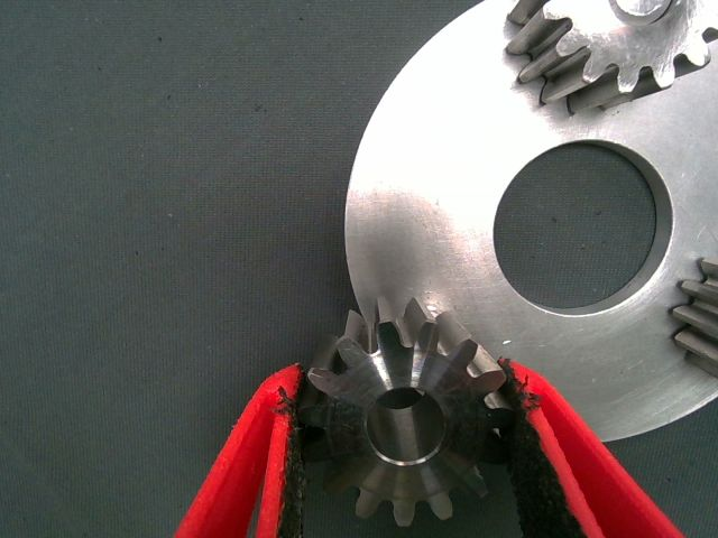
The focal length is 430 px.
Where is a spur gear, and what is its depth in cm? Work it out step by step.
Pixel: (410, 409)
Edge pixels: (368, 515), (435, 319)
Span in pixels = √((435 - 368)² + (515 - 319)²) = 207 px
True span ≈ 4.1 cm
Distance = focal length × true span / span in pixels = 430 × 4.1 / 207 = 8.5 cm
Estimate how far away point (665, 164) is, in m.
0.120
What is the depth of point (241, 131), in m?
0.130
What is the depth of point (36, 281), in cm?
14.1
